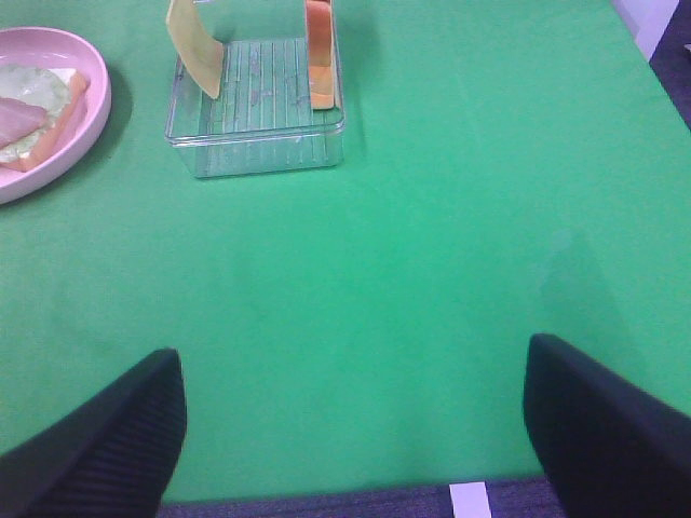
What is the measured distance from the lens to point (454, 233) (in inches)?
15.56

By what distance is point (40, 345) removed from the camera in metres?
0.362

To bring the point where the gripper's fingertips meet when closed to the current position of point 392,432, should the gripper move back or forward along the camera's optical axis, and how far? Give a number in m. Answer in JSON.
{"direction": "forward", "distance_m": 0.199}

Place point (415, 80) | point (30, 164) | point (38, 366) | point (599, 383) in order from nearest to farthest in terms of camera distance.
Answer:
point (599, 383) → point (38, 366) → point (30, 164) → point (415, 80)

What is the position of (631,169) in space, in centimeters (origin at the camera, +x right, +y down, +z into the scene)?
(22.0, -5.3, 42.0)

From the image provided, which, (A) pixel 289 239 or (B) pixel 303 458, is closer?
(B) pixel 303 458

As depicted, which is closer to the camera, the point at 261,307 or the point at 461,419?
the point at 461,419

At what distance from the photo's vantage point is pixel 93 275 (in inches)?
15.37

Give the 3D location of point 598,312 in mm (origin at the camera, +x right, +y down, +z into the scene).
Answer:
(165, 48, 355)

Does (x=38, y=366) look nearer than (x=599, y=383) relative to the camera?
No

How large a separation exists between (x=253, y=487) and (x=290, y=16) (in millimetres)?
442

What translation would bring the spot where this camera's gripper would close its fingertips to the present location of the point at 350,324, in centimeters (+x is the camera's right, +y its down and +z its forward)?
(0.3, 2.5, 23.9)

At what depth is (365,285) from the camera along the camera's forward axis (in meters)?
0.375

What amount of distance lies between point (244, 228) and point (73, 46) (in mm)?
257

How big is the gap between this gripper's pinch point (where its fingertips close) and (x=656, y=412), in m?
0.060

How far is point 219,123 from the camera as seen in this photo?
470 mm

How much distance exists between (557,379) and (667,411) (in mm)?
21

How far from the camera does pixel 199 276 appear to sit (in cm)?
38.6

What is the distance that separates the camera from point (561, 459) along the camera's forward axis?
4.13 inches

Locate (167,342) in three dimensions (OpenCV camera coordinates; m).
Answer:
(-0.118, 0.068, 0.359)

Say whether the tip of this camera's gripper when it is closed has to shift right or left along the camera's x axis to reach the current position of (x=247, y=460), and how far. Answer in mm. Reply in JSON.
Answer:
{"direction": "left", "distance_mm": 57}

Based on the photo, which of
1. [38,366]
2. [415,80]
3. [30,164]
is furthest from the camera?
[415,80]

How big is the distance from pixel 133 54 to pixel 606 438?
1.803ft

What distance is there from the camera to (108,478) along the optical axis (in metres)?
0.084

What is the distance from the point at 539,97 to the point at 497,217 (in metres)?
0.138

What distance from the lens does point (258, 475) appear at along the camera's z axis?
311mm

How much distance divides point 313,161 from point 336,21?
198mm
